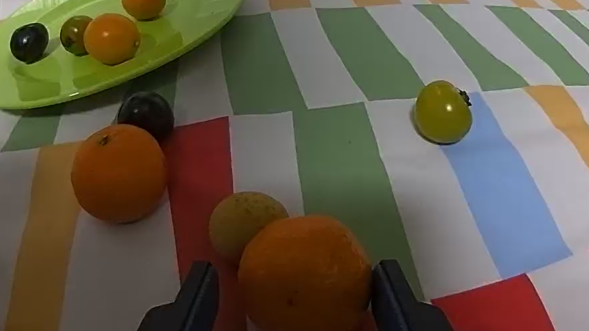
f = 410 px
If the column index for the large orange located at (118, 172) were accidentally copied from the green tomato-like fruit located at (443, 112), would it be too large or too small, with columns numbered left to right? too large
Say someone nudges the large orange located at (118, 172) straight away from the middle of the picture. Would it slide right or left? left
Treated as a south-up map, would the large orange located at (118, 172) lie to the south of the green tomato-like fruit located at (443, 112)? no
